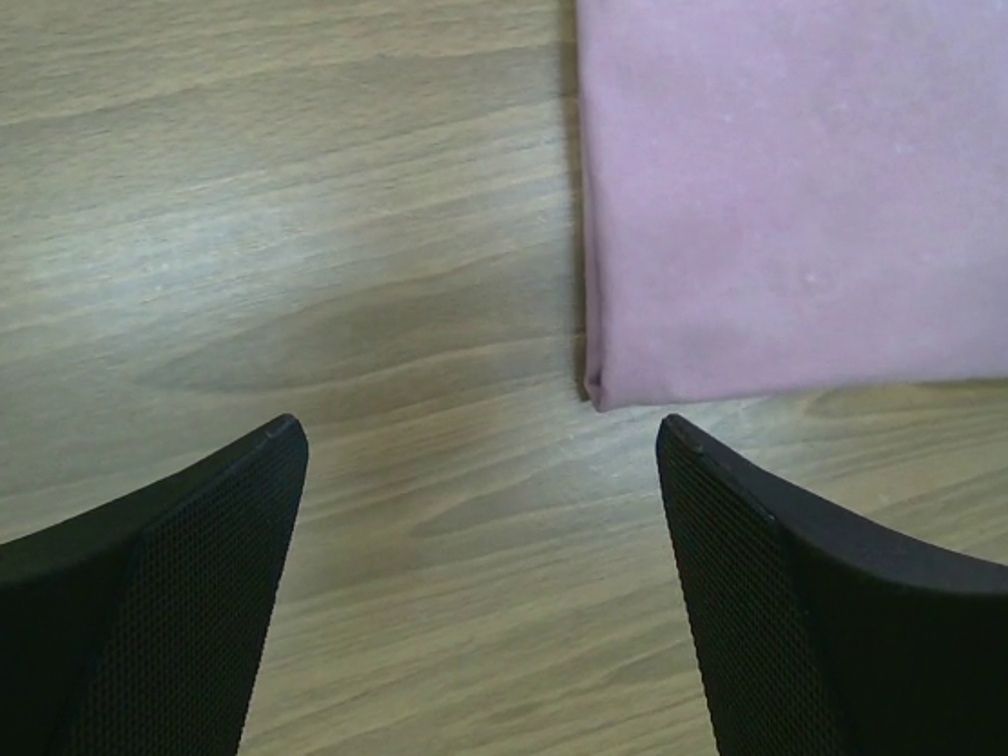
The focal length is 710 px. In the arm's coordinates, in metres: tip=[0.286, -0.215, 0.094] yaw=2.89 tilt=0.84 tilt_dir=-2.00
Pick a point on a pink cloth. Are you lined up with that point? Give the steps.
Pink cloth: pixel (834, 86)
Spot straight below the gripper: (439, 390)
Error right in the image ≈ 0.137 m
Error up in the image ≈ 0.102 m
Image right, in the arm's axes = (cos(yaw), sin(yaw)) = (cos(2.89), sin(2.89)) = (-0.969, 0.249)
Image up, in the arm's axes = (-sin(yaw), cos(yaw)) = (-0.249, -0.969)
Move = error right · image right + error up · image up = 0.137 · (-0.969, 0.249) + 0.102 · (-0.249, -0.969) = (-0.158, -0.065) m
Goal = tip + move = (0.286, -0.215) + (-0.158, -0.065) = (0.128, -0.280) m
Length of the move = √((-0.158)² + (-0.065)²) = 0.171 m
Lined up (within 0.02 m)? 0.171 ≥ 0.02, so no
